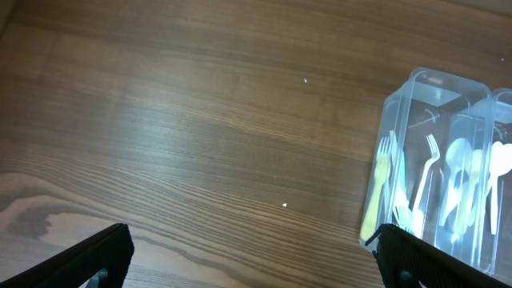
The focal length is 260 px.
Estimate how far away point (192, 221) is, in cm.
45.1
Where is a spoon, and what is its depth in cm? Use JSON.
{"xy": [459, 152], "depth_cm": 48.4}
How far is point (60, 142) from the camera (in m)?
0.469
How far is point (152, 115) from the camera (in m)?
0.484
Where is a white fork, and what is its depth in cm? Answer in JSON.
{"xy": [418, 215], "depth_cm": 46.4}
